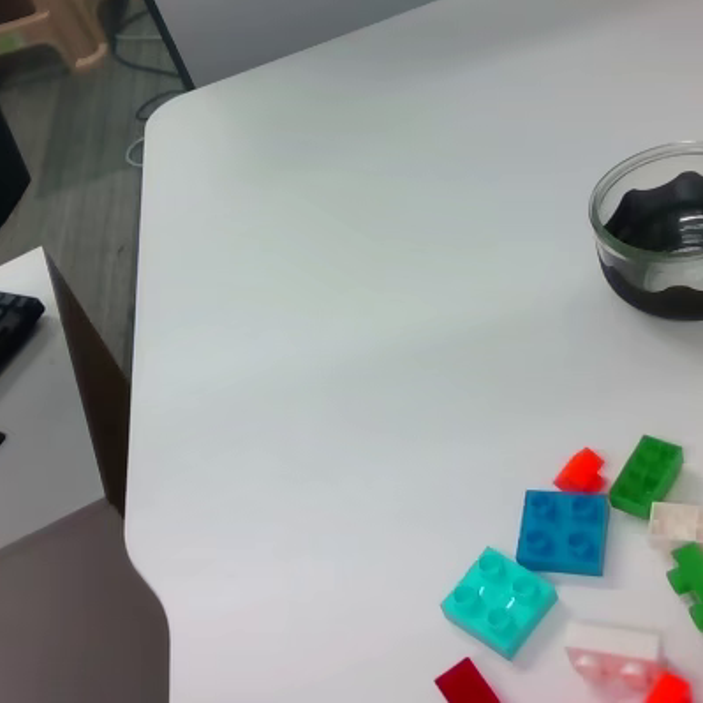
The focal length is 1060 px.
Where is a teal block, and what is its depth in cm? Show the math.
Location: (497, 601)
Opposite edges: (465, 575), (533, 628)
Size in pixels = √((533 - 465)² + (628 - 575)²) = 86 px
Actual size ≈ 3.2 cm
Depth = focal length · actual size / size in pixels = 1060 · 3.2 / 86 = 39.4 cm
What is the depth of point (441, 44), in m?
0.697
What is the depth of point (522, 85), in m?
0.634
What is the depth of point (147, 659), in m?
0.923
